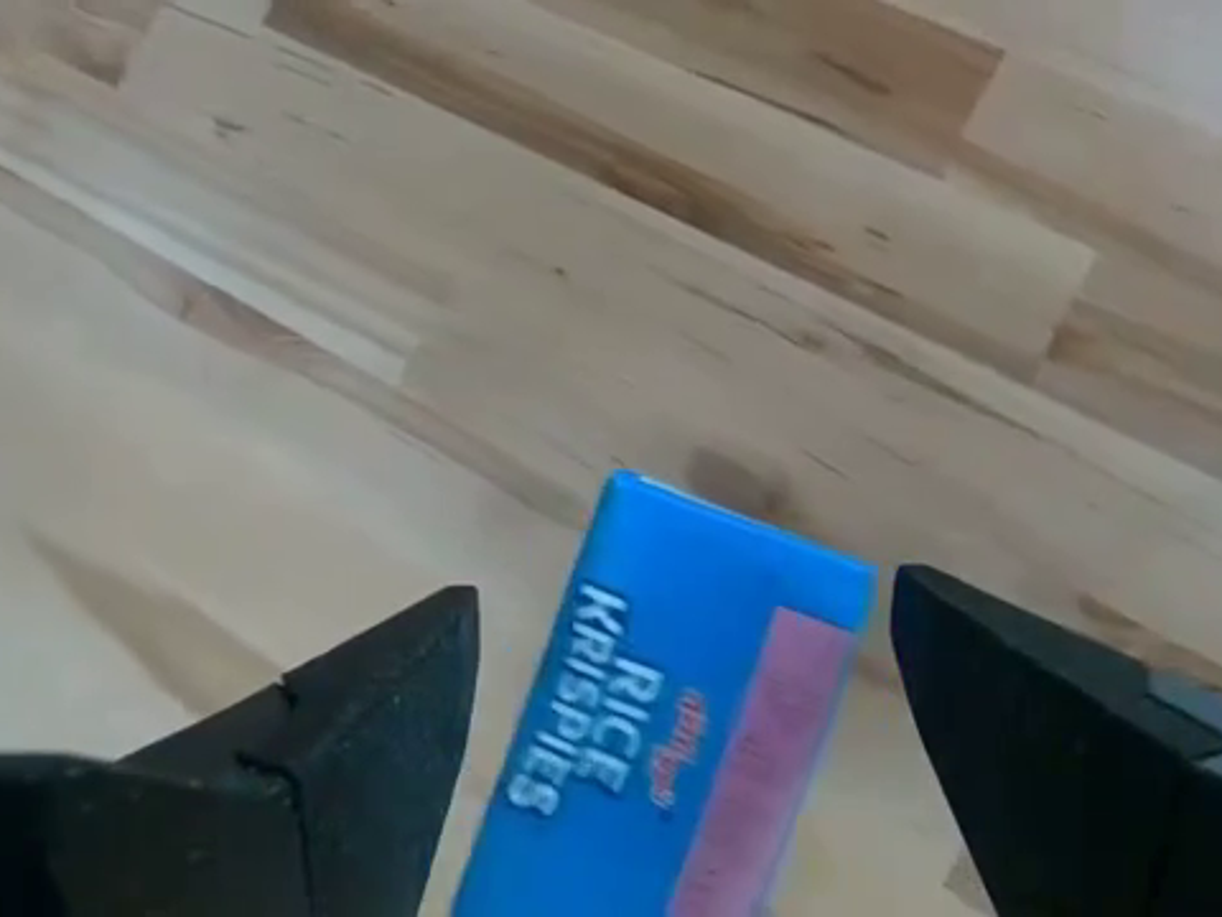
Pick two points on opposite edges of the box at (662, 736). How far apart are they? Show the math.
True size ≈ 4.0 cm
Edge pixels: (533, 690), (806, 788)
Size in the image = sqrt((806 - 533)^2 + (788 - 690)^2) = 290 px
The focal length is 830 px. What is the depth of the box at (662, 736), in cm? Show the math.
Distance from the camera = focal length * true size / size in the image = 830 * 4.0 / 290 = 11.4 cm
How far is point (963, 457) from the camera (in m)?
0.231
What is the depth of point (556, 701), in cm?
11.7
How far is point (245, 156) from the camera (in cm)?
28.1
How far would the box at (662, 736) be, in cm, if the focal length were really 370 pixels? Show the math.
Distance from the camera = focal length * true size / size in the image = 370 * 4.0 / 290 = 5.1 cm
